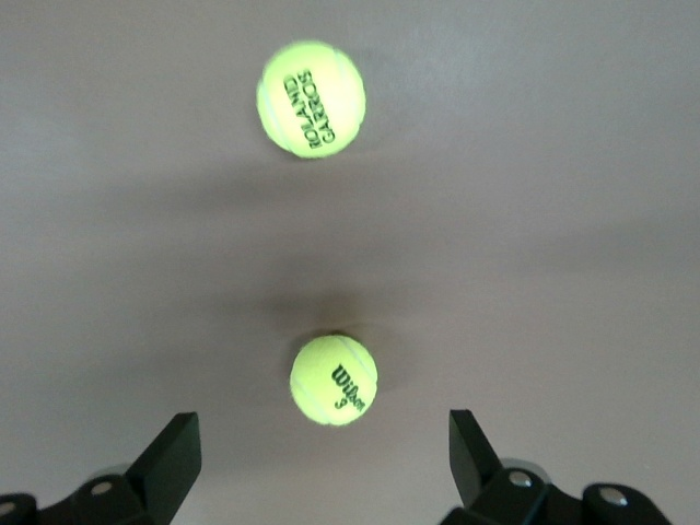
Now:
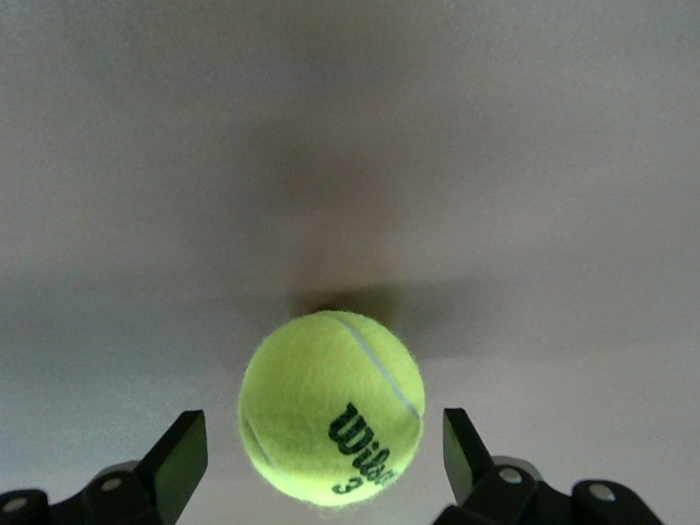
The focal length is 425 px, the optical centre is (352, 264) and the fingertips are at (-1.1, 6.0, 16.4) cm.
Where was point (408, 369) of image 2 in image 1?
[367, 358]
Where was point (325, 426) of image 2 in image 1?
[329, 372]
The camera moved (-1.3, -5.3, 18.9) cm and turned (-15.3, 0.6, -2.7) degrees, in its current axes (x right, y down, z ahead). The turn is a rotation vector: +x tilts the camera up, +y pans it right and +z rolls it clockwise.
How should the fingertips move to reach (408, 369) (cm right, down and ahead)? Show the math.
Match in image 1: (367, 358)
Lens distortion: small
Corrected for the turn = (367, 358) rotated by (15.3, -0.6, 2.7) degrees = (361, 244)
Shift in y = 244 - 369 = -125 px
Pixels from centre = 244 - 264 = -20 px
Depth = (focal length * move down - pixels from centre * move ahead) / shift = (425 * (-5.3) - (-20) * 18.9) / (-125) = (-2252.5 - (-378)) / (-125) = -1874.5 / (-125) = 15.0 cm
Right of the camera = (x - centre x) * depth / focal length = (408 - 352) * 15.0 / 425 = 2.0 cm
Down from the camera = (y - centre y) * depth / focal length = (369 - 264) * 15.0 / 425 = 3.7 cm
Offset = (right, down, depth) - fingertips = (2.0, 3.7, 15.0) - (-1.1, 6.0, 16.4) = (3.1, -2.3, -1.4) cm
Between the fingers? no
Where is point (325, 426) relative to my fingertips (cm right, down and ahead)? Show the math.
Match in image 1: (329, 372)
Lens distortion: small
Corrected for the turn = (329, 372) rotated by (15.3, -0.6, 2.7) degrees = (323, 255)
Shift in y = 255 - 426 = -171 px
Pixels from centre = 255 - 264 = -9 px
Depth = (focal length * move down - pixels from centre * move ahead) / shift = (425 * (-5.3) - (-9) * 18.9) / (-171) = (-2252.5 - (-170.1)) / (-171) = -2082.4 / (-171) = 12.2 cm
Right of the camera = (x - centre x) * depth / focal length = (325 - 352) * 12.2 / 425 = -0.8 cm
Down from the camera = (y - centre y) * depth / focal length = (426 - 264) * 12.2 / 425 = 4.7 cm
Offset = (right, down, depth) - fingertips = (-0.8, 4.7, 12.2) - (-1.1, 6.0, 16.4) = (0.3, -1.3, -4.2) cm
Between the fingers? maybe
